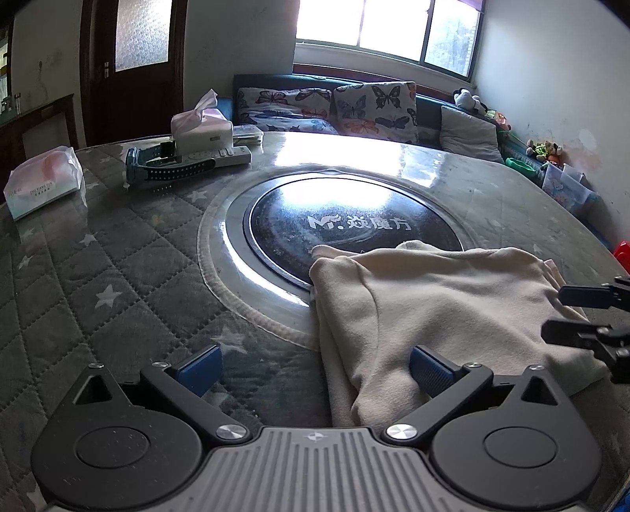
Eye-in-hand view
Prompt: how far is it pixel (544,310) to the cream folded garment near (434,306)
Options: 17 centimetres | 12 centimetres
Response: 12 centimetres

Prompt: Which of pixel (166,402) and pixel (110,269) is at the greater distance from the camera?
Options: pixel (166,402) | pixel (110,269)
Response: pixel (110,269)

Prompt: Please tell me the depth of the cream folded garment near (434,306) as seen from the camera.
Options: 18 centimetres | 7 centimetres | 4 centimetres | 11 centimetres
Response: 18 centimetres

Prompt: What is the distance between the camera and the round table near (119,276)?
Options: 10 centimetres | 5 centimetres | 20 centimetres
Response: 20 centimetres

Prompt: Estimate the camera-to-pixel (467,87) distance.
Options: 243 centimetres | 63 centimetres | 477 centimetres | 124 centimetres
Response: 243 centimetres

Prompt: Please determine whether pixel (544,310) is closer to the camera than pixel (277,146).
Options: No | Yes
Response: Yes

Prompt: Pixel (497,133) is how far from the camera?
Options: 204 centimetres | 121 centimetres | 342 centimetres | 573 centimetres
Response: 204 centimetres

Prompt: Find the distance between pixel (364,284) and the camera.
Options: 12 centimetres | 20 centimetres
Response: 20 centimetres

